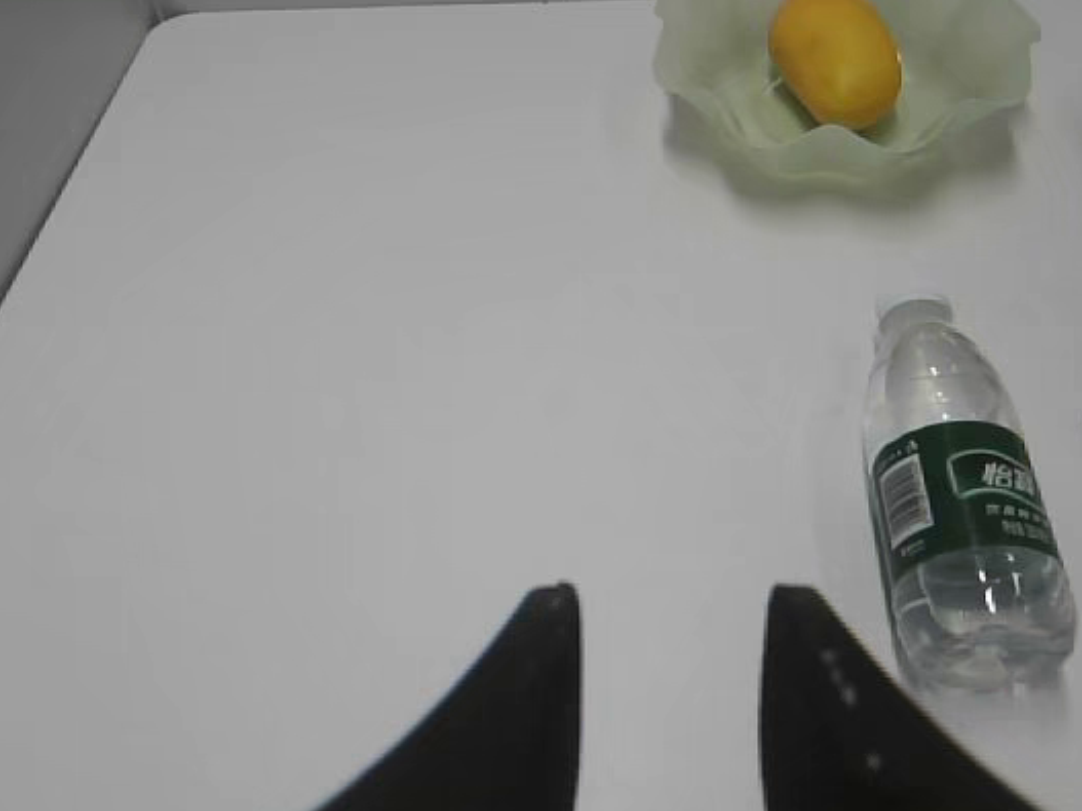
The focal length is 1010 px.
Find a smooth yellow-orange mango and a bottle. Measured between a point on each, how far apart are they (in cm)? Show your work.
Smooth yellow-orange mango: pixel (832, 44), depth ≈ 55.5 cm
Bottle: pixel (982, 608), depth ≈ 33.9 cm
Gap in the image plane ≈ 26.3 cm
Depth gap = 55.5 - 33.9 = 21.6 cm
Straight-line distance = √(gap in the image plane² + depth gap²) = √(26.3² + 21.6²) = 34.0 cm
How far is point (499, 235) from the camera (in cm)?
53.4
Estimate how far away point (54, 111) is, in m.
0.560
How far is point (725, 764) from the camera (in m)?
0.351
